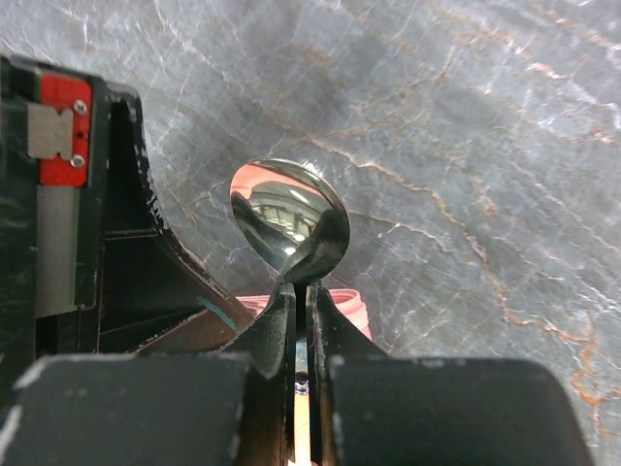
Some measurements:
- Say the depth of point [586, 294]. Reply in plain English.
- Maybe 170 millimetres.
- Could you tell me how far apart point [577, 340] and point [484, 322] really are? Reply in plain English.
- It's about 41 millimetres.
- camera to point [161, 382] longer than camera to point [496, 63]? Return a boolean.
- False
